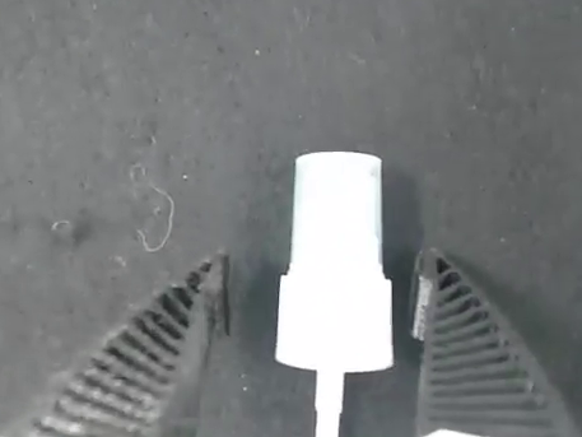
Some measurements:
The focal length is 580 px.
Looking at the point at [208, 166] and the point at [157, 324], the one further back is the point at [208, 166].
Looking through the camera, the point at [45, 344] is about thirteen centimetres away.
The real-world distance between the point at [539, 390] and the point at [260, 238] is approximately six centimetres.
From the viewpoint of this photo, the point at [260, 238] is thirteen centimetres away.
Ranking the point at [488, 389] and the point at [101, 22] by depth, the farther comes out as the point at [101, 22].
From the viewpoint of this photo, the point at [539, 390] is nine centimetres away.
